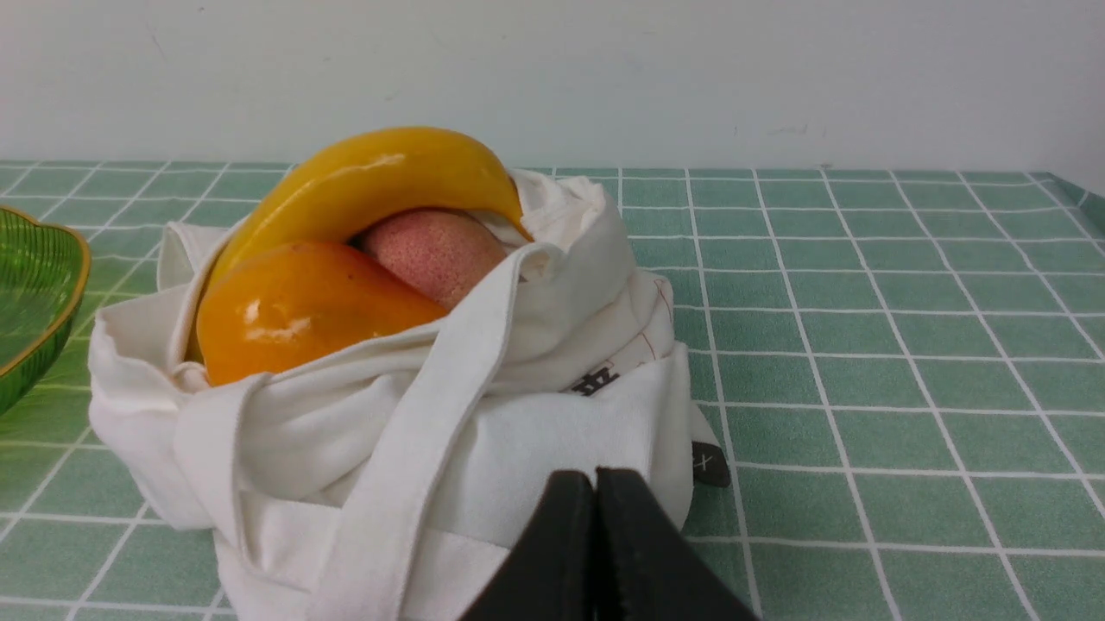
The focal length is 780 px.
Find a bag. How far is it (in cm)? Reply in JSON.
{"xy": [345, 432], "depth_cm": 25.3}
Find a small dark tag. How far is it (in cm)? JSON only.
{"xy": [710, 462], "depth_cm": 32.5}
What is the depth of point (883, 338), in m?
0.416
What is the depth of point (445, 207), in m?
0.354
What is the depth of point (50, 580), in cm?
29.6
